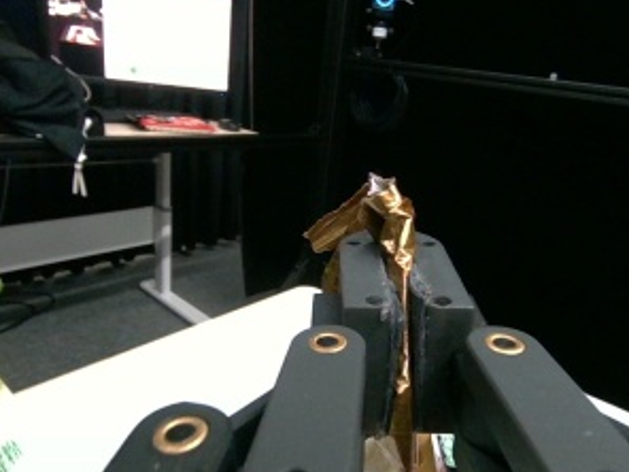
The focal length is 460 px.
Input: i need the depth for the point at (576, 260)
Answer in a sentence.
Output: The photo places the point at (576, 260) at a depth of 116.7 centimetres.
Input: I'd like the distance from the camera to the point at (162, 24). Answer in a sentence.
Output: In camera coordinates, the point at (162, 24) has a depth of 155.7 centimetres.
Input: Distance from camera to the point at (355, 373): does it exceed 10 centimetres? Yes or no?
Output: no
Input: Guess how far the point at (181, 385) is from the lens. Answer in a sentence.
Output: The photo places the point at (181, 385) at a depth of 46.5 centimetres.
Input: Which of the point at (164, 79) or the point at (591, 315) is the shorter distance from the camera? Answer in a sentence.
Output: Of the point at (164, 79) and the point at (591, 315), the shallower in depth is the point at (591, 315).
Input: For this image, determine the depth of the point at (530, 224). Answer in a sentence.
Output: The distance between the lens and the point at (530, 224) is 123.4 centimetres.
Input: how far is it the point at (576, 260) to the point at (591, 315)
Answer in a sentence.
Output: A string stretched from the point at (576, 260) to the point at (591, 315) would measure 15.1 centimetres.
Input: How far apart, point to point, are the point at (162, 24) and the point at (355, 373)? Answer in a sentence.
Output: The estimated distance from the point at (355, 373) to the point at (162, 24) is 173.1 centimetres.
